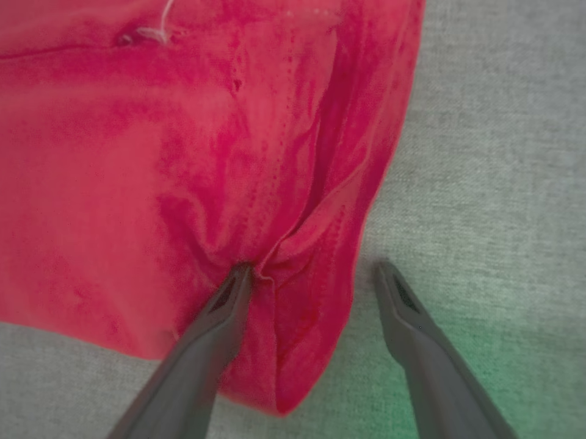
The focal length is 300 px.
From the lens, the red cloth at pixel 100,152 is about 110 millimetres away.
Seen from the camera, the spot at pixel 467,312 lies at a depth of 91 millimetres.
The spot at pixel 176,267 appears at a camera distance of 105 millimetres.
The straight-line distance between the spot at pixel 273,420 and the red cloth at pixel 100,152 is 111 millimetres.
